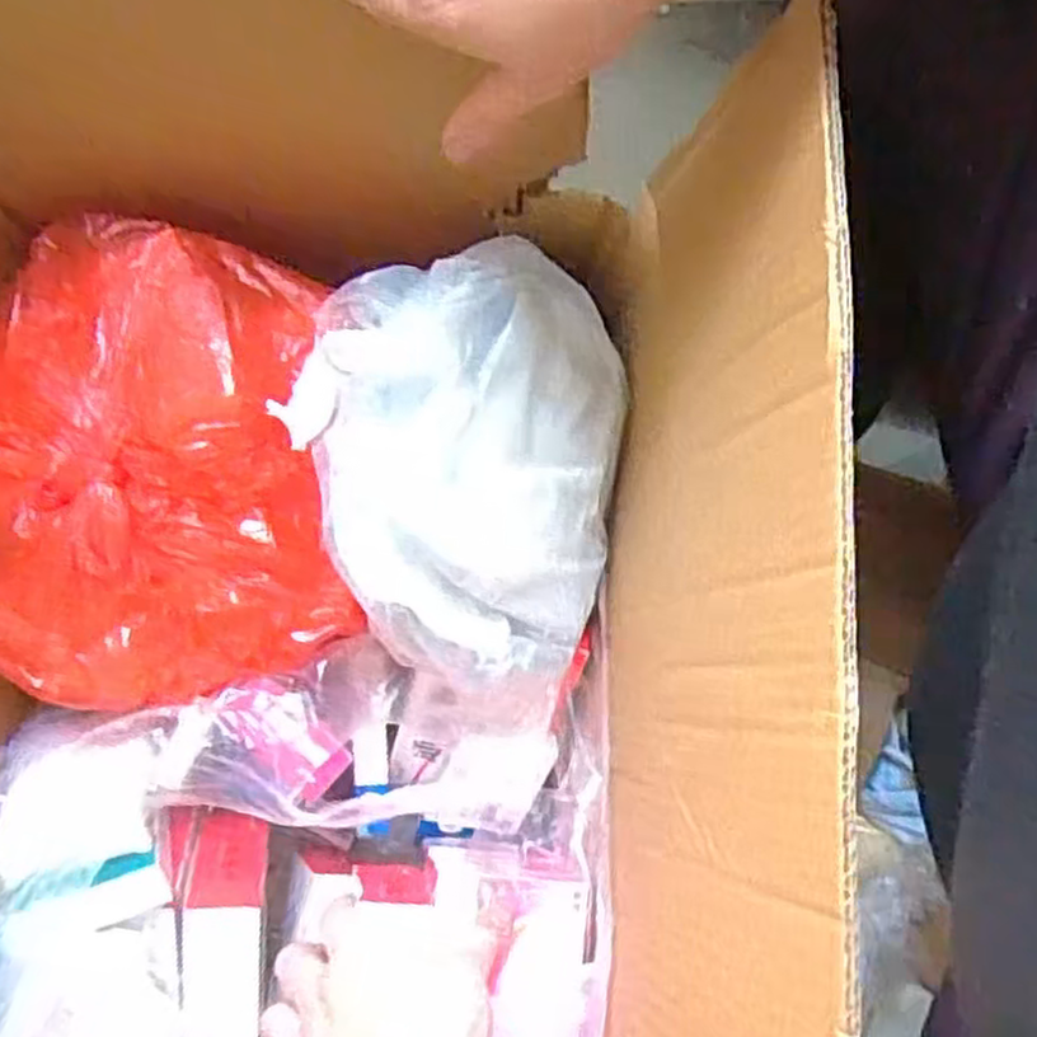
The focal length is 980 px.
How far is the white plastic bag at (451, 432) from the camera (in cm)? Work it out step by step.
Edges: (485, 241), (482, 685)
True size ≈ 22.8 cm
Size in the image = sqrt((485 - 482)^2 + (685 - 241)^2) = 444 px
Depth = focal length * true size / size in the image = 980 * 22.8 / 444 = 50.3 cm
